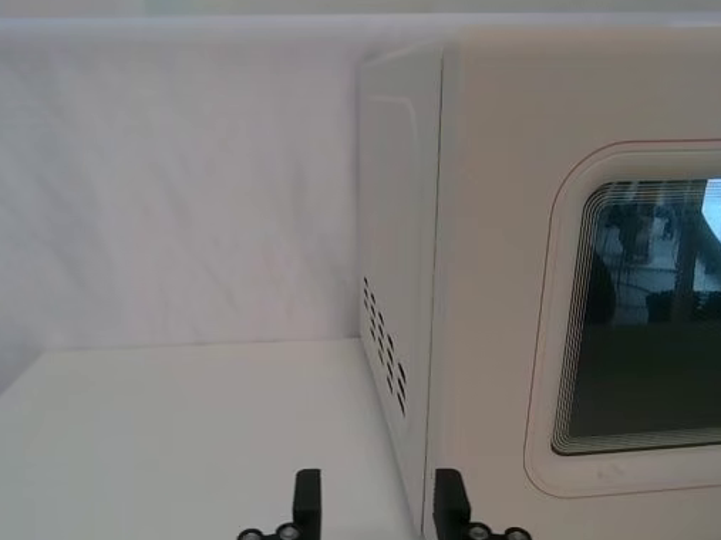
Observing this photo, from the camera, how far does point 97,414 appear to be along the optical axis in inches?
16.69

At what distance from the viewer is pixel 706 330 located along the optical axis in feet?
0.808

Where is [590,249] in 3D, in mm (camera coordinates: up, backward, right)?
(8, -224, 90)

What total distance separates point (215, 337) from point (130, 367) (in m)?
0.085

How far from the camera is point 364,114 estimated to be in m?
0.446

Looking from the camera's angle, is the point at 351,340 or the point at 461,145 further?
the point at 351,340

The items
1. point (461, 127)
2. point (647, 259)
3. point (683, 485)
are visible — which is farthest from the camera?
point (683, 485)

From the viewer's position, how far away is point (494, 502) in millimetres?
258

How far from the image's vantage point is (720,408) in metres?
0.259

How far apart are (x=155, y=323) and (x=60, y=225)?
0.122 m

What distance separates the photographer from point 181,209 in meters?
0.505

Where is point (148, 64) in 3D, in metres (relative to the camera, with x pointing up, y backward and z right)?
(0.168, -0.462, -0.173)

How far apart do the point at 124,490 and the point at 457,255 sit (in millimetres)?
270

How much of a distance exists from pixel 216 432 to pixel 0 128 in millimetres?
311

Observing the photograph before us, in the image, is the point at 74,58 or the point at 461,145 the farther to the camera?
the point at 74,58

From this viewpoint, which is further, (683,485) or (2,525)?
(2,525)

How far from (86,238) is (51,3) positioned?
0.806ft

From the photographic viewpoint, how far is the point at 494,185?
0.207 m

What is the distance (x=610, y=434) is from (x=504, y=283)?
9.7cm

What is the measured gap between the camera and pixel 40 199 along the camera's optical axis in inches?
19.12

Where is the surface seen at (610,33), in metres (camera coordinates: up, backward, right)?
(0.080, -0.194, 0.084)

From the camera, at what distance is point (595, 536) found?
10.74 inches

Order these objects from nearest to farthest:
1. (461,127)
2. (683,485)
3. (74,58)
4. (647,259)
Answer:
(461,127)
(647,259)
(683,485)
(74,58)
